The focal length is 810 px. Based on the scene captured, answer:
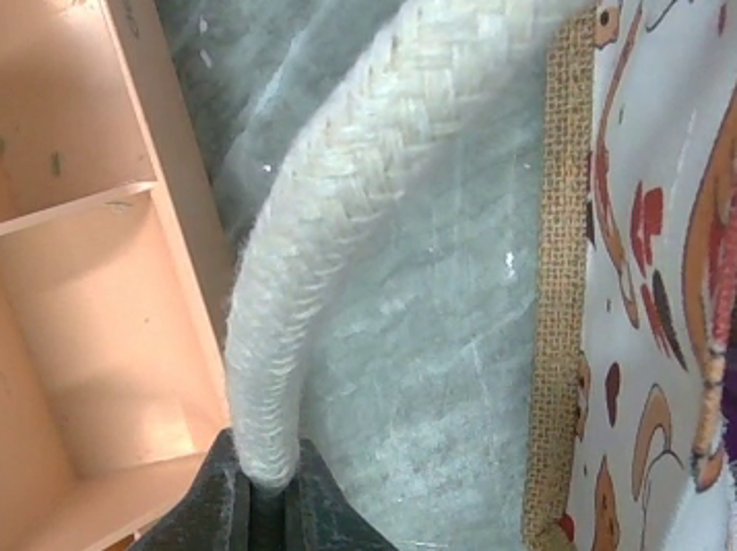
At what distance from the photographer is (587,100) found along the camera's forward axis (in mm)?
230

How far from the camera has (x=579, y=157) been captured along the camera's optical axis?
23.3 cm

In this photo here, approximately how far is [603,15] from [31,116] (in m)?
0.162

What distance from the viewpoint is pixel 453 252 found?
0.242 m

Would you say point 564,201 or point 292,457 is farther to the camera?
point 564,201

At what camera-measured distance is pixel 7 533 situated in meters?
0.193

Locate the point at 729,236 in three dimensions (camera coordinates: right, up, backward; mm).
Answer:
(37, 4, -88)

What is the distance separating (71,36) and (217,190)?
0.199 ft

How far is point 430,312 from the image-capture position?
0.806 feet

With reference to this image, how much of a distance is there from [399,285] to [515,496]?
0.077 metres

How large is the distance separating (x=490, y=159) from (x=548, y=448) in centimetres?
8.9

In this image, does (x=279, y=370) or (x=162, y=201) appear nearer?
(x=279, y=370)

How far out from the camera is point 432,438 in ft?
0.832

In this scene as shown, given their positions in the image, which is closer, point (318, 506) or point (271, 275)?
point (271, 275)

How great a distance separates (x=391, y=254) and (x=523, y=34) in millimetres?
175

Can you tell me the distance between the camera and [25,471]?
0.209m

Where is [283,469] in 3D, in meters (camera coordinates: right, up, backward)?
(-0.012, -0.027, -0.112)

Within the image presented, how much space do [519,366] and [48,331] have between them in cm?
14.0

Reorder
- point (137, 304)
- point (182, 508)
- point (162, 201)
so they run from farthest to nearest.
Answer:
1. point (137, 304)
2. point (162, 201)
3. point (182, 508)

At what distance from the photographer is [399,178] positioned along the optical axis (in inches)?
2.99

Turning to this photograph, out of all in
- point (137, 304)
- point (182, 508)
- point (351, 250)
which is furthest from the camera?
point (137, 304)

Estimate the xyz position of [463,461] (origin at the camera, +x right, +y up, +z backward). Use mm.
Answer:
(30, -59, -255)

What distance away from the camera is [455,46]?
0.224 ft
